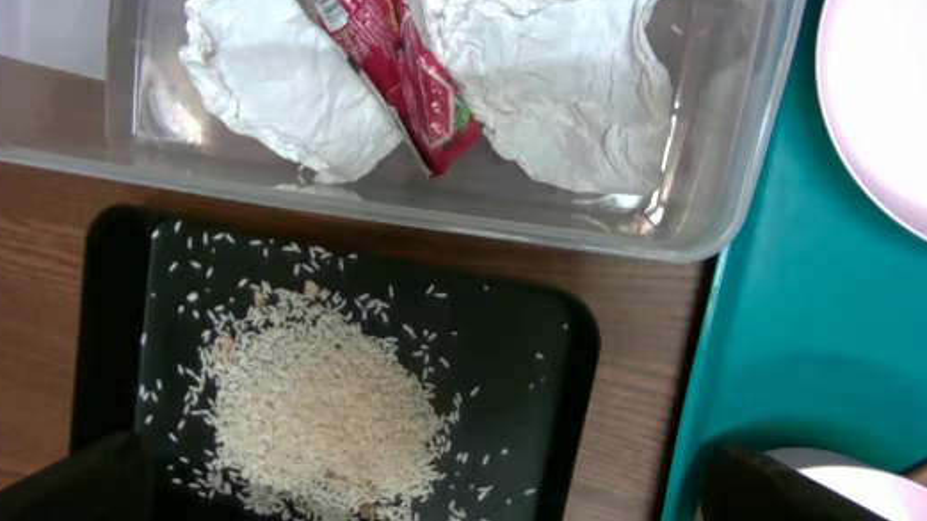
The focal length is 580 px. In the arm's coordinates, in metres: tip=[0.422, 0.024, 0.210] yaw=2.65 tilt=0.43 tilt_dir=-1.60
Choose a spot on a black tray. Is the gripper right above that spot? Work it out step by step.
Black tray: pixel (513, 320)
Going straight down, the gripper lands at: (509, 294)
Gap right in the image ≈ 0.003 m
Gap up in the image ≈ -0.013 m
Image right, in the arm's axes = (cos(yaw), sin(yaw)) = (cos(2.65), sin(2.65)) = (-0.882, 0.472)
Image up, in the arm's axes = (-sin(yaw), cos(yaw)) = (-0.472, -0.882)
Move = gap right · image right + gap up · image up = 0.003 · (-0.882, 0.472) + (-0.013) · (-0.472, -0.882) = (0.003, 0.013) m
Target = tip + move = (0.422, 0.024) + (0.003, 0.013) = (0.425, 0.037) m
Length of the move = √(0.003² + 0.013²) = 0.013 m
Lined up (within 0.02 m)? 0.013 < 0.02, so yes
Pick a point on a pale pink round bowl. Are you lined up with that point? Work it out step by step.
Pale pink round bowl: pixel (910, 18)
Going straight down, the gripper lands at: (509, 294)
Gap right in the image ≈ 0.170 m
Gap up in the image ≈ 0.128 m
Image right, in the arm's axes = (cos(yaw), sin(yaw)) = (cos(2.65), sin(2.65)) = (-0.882, 0.472)
Image up, in the arm's axes = (-sin(yaw), cos(yaw)) = (-0.472, -0.882)
Move = gap right · image right + gap up · image up = 0.170 · (-0.882, 0.472) + 0.128 · (-0.472, -0.882) = (-0.210, -0.033) m
Target = tip + move = (0.422, 0.024) + (-0.210, -0.033) = (0.212, -0.009) m
Length of the move = √((-0.210)² + (-0.033)²) = 0.213 m
Lined up (within 0.02 m)? 0.213 ≥ 0.02, so no
